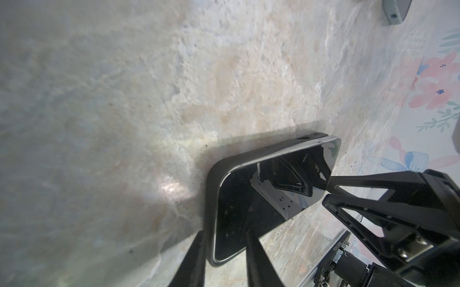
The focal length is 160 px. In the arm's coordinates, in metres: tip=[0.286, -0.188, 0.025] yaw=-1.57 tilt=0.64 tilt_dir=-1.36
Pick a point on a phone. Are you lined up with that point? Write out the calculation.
Phone: at (248, 198)
Spot straight below the gripper: (219, 234)
Error right in the image ≈ 0.022 m
Error up in the image ≈ 0.016 m
Image right, in the arm's axes = (cos(yaw), sin(yaw)) = (cos(-1.57), sin(-1.57)) = (0.001, -1.000)
Image up, in the arm's axes = (-sin(yaw), cos(yaw)) = (1.000, 0.001)
Move = error right × image right + error up × image up = 0.022 × (0.001, -1.000) + 0.016 × (1.000, 0.001) = (0.016, -0.022) m
New position = tip + move = (0.286, -0.188) + (0.016, -0.022) = (0.302, -0.210) m
Length of the move = √(0.016² + (-0.022)²) = 0.027 m
Lined up (within 0.02 m)? 0.027 ≥ 0.02, so no
